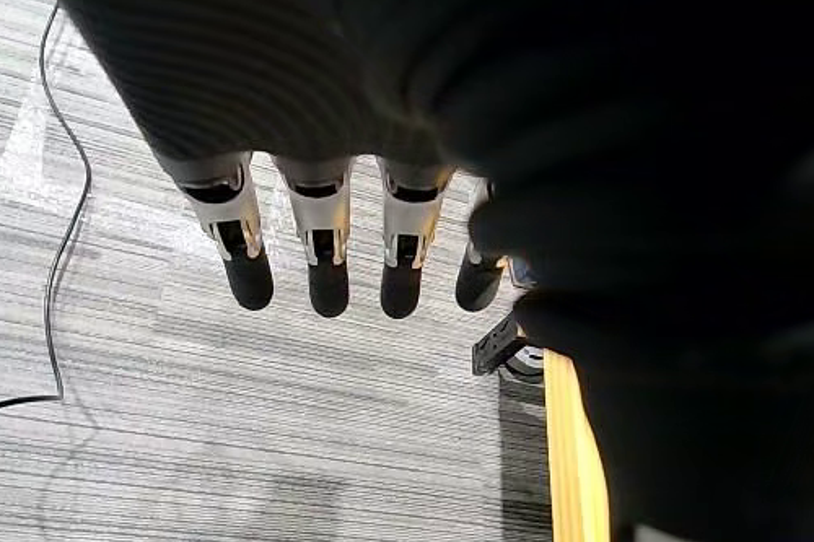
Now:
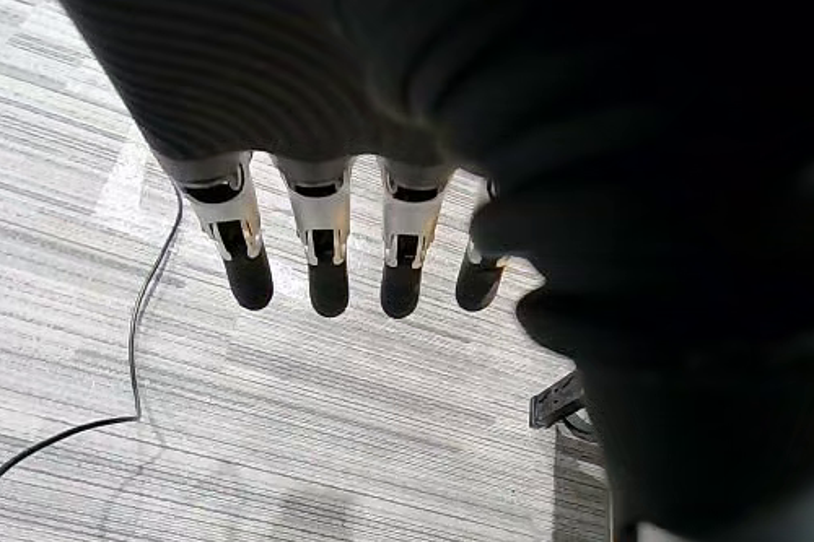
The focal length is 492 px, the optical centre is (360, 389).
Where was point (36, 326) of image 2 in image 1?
out of view
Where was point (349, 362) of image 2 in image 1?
[286, 324]
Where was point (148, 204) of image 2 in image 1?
[53, 172]
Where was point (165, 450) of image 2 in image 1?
[97, 431]
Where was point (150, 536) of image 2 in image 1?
[90, 520]
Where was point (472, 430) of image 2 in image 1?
[416, 382]
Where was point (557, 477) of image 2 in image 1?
[502, 421]
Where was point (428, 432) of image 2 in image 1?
[372, 388]
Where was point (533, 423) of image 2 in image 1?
[476, 371]
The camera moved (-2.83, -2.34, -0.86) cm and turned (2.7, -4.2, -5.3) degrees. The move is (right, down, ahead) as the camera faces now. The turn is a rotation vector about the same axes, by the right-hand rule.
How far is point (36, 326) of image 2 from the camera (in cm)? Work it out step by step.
Same point in image 1: out of view, so can't triangulate
Depth by eye ≈ 58.0 cm
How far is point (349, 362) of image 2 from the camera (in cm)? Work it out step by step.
Same point in image 1: (286, 324)
Lens distortion: small
Corrected for the turn = (286, 324) rotated by (-2.7, 4.2, 5.3) degrees = (328, 343)
Disparity in x = 328 − 349 = -21 px
Pixels from centre = 328 − 360 = -32 px
Depth = (focal length × move right − pixels from centre × move ahead) ÷ disparity = (492 × (-2.83) − (-32) × (-0.86)) ÷ (-21) = (-1392.36 − 27.52) ÷ (-21) = -1419.88 ÷ (-21) = 67.6 cm
